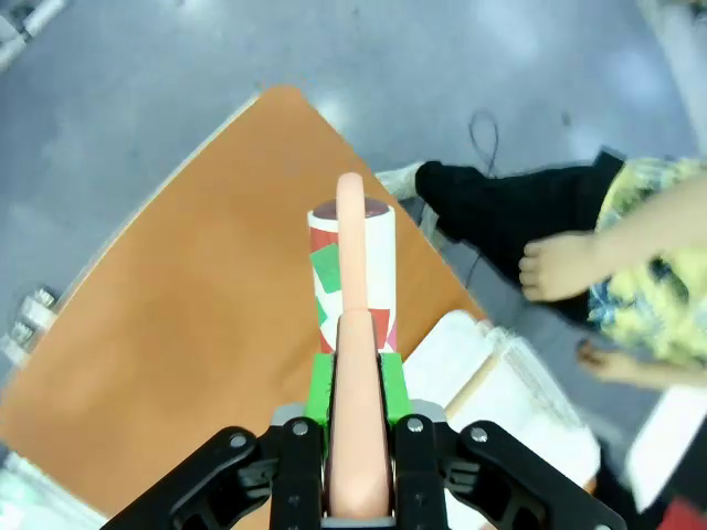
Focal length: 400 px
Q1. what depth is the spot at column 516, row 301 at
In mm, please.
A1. Approx. 1665 millimetres.

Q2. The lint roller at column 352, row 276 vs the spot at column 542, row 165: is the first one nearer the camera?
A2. Yep.

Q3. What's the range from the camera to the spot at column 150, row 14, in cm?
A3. Approx. 97.8 centimetres.

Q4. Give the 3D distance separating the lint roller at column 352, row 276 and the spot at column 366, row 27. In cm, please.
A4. Approx. 139.2 centimetres.

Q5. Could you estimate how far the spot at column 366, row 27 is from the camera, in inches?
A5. Approx. 48.7 inches.

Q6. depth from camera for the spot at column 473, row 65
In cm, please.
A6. Approx. 141.0 centimetres.

